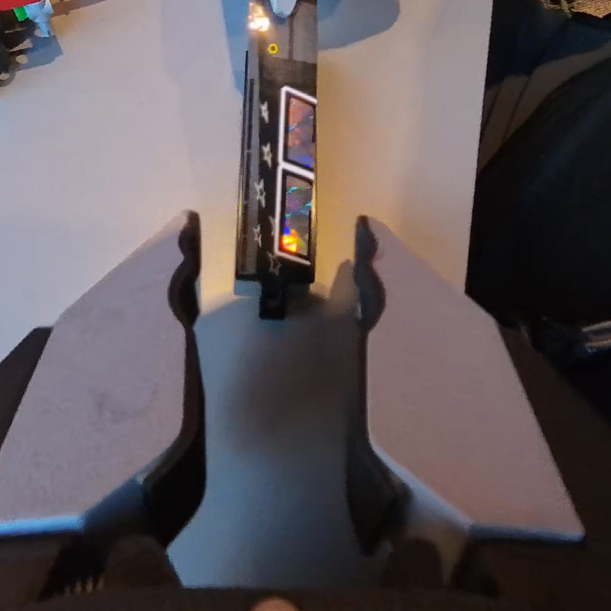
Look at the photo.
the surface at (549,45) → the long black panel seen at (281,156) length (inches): 9.6
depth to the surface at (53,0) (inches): 7.1
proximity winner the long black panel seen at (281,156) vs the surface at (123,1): long black panel seen at (281,156)
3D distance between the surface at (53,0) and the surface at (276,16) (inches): 3.8
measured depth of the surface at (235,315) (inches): 6.4
